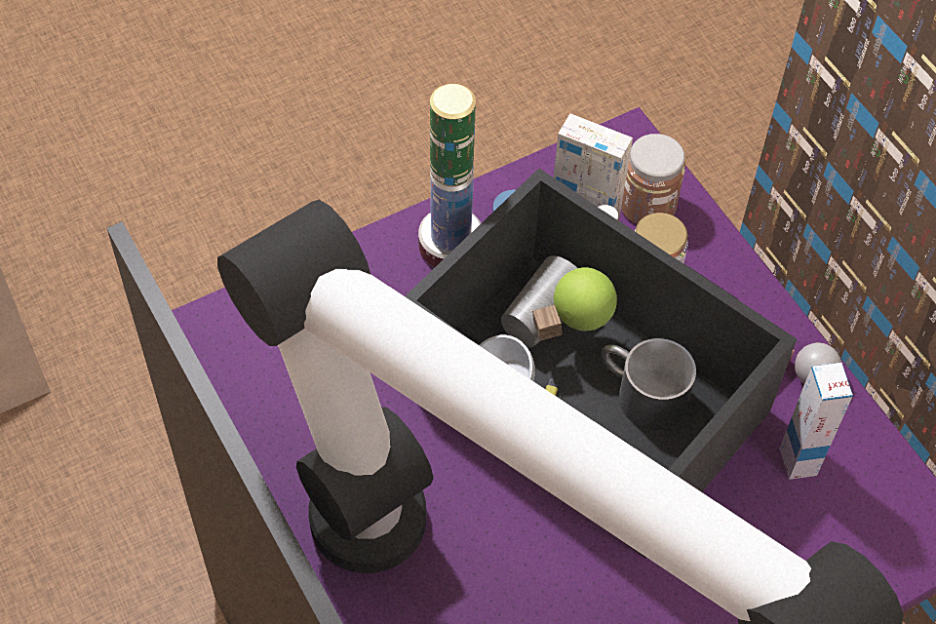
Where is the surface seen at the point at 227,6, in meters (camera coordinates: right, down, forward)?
(-0.541, -0.688, 3.544)

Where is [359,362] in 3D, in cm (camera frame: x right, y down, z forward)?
(-10.7, 4.9, 154.4)

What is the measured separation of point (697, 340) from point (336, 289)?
579mm

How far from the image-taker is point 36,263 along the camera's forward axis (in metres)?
3.153

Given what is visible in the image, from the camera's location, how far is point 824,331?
8.518ft

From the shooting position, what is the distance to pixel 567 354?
199.0cm

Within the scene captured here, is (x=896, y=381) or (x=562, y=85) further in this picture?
(x=562, y=85)

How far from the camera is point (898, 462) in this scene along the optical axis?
6.295 feet

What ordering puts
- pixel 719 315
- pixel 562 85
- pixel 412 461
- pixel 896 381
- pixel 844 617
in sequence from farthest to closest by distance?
1. pixel 562 85
2. pixel 896 381
3. pixel 719 315
4. pixel 412 461
5. pixel 844 617

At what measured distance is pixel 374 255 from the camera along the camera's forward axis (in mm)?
2070

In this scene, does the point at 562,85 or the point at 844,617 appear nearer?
the point at 844,617

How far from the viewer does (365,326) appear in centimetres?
151.9

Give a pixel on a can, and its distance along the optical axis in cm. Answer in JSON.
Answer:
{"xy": [450, 213], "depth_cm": 196.0}

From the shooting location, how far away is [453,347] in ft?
4.979

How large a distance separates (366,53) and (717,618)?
1977 millimetres

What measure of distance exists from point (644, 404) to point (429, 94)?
1.662 m

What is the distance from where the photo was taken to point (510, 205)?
1908 mm

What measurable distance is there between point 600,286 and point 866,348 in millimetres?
771
